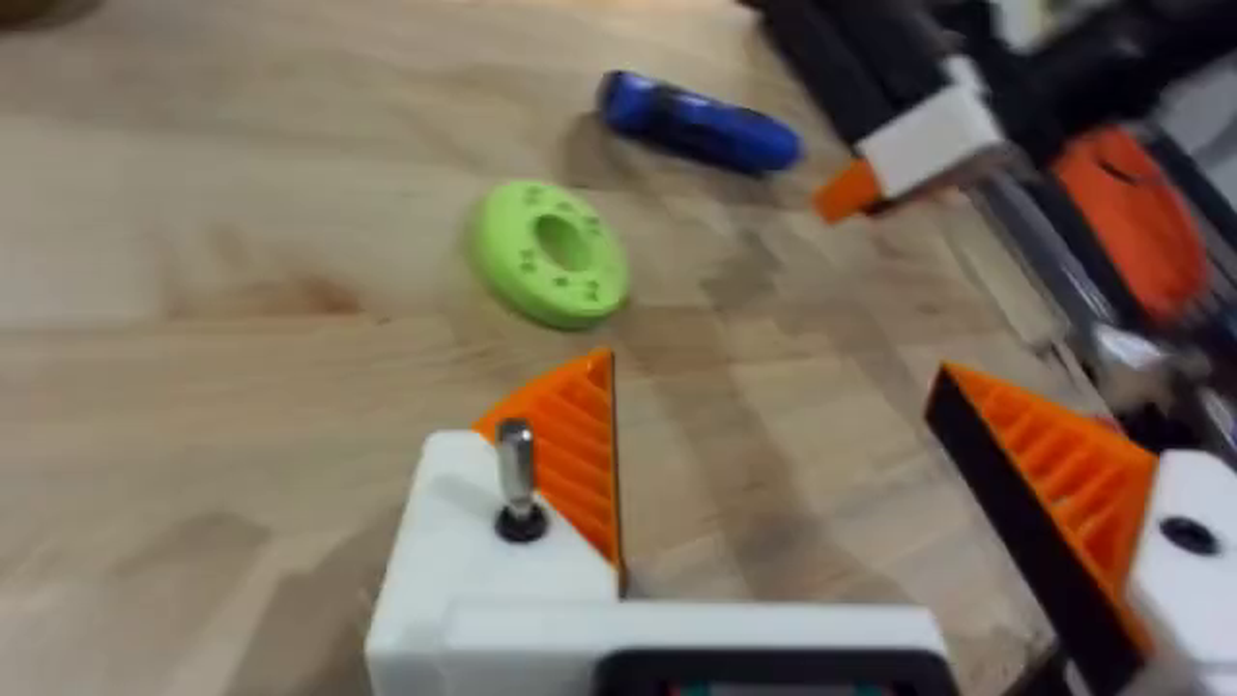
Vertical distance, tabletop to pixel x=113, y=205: 0.0 cm
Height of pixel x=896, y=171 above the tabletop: 14.1 cm
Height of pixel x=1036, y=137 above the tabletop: 20.0 cm
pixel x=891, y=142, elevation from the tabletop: 14.8 cm
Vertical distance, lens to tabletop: 25.6 cm
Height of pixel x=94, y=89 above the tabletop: 0.0 cm
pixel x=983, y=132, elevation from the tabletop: 18.7 cm
